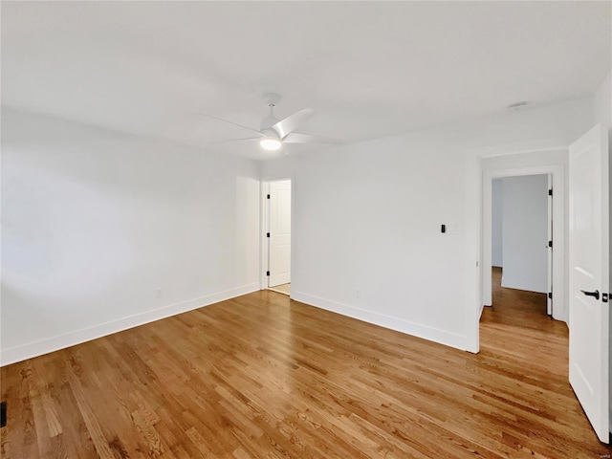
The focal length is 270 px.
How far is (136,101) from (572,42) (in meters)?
3.25

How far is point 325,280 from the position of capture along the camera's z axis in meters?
4.20

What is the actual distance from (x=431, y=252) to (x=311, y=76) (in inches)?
92.6

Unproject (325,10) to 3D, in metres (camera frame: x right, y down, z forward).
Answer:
(0.10, -1.08, 1.31)

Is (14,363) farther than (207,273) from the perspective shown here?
No

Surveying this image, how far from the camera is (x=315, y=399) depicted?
212 centimetres

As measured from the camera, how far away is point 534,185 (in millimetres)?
5090

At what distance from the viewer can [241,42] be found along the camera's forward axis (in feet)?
5.11

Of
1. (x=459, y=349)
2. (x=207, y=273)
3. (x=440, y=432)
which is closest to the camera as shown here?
(x=440, y=432)

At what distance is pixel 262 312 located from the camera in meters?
4.05

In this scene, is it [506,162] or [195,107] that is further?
[506,162]

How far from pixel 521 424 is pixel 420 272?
163cm

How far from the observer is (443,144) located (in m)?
3.02

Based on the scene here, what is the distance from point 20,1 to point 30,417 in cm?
267

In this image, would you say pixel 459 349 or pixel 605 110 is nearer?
pixel 605 110

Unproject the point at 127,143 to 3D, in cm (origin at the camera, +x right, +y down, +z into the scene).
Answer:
(-229, -110, 341)

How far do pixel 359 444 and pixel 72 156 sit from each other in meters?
3.94

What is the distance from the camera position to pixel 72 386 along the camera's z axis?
231 centimetres

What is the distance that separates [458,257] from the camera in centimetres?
295

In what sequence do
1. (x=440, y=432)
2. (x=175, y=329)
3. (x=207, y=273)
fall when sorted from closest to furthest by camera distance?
(x=440, y=432)
(x=175, y=329)
(x=207, y=273)

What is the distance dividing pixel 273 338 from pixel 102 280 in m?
2.22

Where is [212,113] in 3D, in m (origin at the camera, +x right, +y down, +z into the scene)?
(-0.93, -1.16, 2.66)

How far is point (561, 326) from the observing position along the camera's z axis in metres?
3.53
